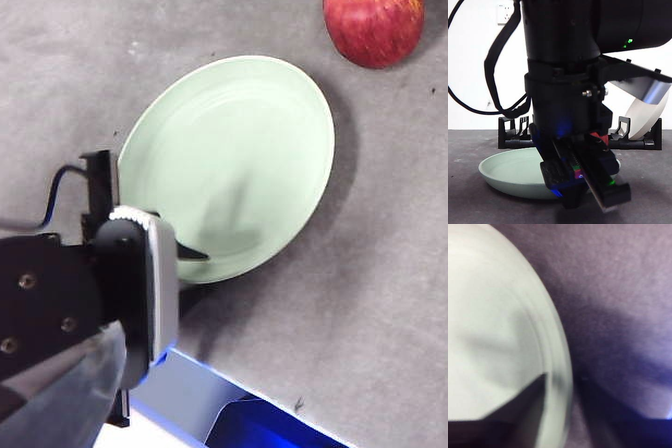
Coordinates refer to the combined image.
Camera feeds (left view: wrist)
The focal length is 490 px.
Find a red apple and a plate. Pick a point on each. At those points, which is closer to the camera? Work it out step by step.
Red apple: at (373, 21), depth ≈ 33.9 cm
Plate: at (233, 149), depth ≈ 42.2 cm
Comparison: 33.9 < 42.2
Closer to the camera: red apple
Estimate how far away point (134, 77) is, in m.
0.497
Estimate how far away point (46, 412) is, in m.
0.092
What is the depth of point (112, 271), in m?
0.236
